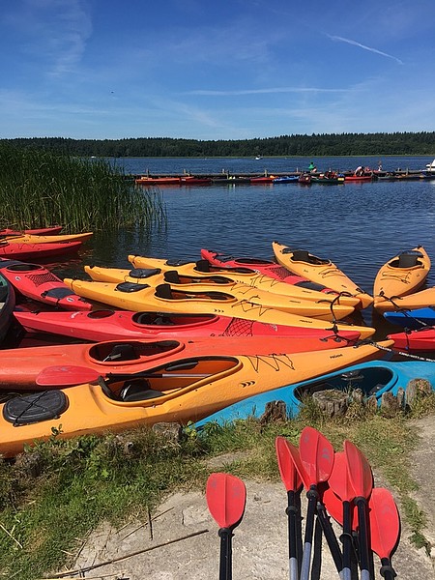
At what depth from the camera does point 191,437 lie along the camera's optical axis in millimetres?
3666

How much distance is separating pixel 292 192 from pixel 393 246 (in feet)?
57.7

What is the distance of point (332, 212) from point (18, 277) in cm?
1760

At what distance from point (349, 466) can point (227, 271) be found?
23.3 feet

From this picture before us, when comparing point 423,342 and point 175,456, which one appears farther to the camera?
point 423,342

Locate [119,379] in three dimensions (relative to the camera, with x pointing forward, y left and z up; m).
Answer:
(5.04, 1.10, -1.00)

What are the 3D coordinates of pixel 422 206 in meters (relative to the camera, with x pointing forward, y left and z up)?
(25.28, -11.55, 4.70)

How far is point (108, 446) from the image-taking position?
11.3 ft

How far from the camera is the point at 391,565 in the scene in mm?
2273

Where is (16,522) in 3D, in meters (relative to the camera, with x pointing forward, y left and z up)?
(2.89, 1.29, -1.49)

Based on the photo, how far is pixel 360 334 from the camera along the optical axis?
6570mm

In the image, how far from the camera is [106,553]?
263 cm

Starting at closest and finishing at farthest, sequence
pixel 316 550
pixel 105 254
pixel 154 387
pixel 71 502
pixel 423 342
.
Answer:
pixel 316 550 < pixel 71 502 < pixel 154 387 < pixel 423 342 < pixel 105 254

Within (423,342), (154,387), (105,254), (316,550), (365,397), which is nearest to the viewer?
(316,550)

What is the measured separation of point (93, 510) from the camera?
2.96 meters

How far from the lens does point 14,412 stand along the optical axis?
13.5 ft

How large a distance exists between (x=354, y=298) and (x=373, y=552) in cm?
616

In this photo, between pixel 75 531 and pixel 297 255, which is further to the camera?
pixel 297 255

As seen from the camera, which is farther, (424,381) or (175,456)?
(424,381)

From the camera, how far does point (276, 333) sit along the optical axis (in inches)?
269

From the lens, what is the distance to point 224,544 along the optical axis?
2.32 meters

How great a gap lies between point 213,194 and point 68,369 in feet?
90.0

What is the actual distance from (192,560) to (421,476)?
172 centimetres
